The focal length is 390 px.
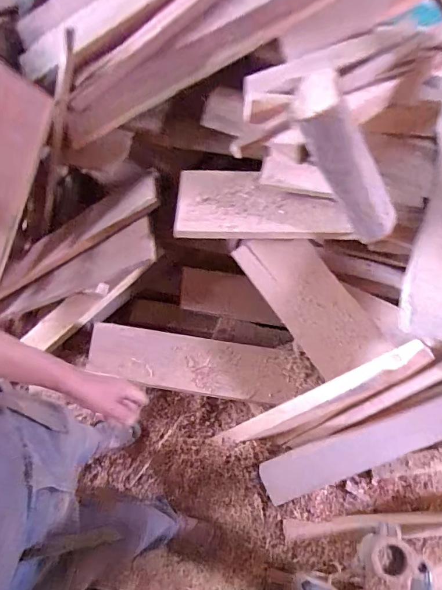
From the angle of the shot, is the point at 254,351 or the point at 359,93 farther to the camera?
the point at 254,351

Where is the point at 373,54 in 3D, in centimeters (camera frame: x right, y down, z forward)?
(38.4, -58.5, 108.6)

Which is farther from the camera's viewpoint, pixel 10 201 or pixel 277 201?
pixel 10 201

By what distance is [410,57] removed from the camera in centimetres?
113.0

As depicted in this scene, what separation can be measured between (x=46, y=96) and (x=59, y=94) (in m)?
0.051

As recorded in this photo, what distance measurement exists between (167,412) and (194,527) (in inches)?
15.02

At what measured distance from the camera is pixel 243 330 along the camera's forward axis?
4.554ft

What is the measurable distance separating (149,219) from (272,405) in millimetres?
688

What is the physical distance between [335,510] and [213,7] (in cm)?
142.9

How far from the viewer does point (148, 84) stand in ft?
4.095

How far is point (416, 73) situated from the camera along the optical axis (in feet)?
4.005

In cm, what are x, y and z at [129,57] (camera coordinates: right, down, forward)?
(-25.6, -64.3, 121.2)

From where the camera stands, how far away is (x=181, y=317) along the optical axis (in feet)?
4.744

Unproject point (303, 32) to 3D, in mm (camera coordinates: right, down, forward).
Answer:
(229, -698, 1195)

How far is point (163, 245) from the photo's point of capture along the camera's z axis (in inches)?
51.35

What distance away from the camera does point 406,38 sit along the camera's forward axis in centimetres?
107.7

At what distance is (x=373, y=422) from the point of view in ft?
3.377

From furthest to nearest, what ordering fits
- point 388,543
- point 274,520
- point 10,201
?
point 10,201
point 274,520
point 388,543

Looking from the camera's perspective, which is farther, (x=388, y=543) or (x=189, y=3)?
(x=189, y=3)

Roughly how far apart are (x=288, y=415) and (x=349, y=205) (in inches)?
23.08

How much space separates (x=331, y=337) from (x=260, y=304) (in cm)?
31.9

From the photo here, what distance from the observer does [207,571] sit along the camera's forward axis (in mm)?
984

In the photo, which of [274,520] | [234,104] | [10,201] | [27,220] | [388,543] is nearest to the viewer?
[388,543]
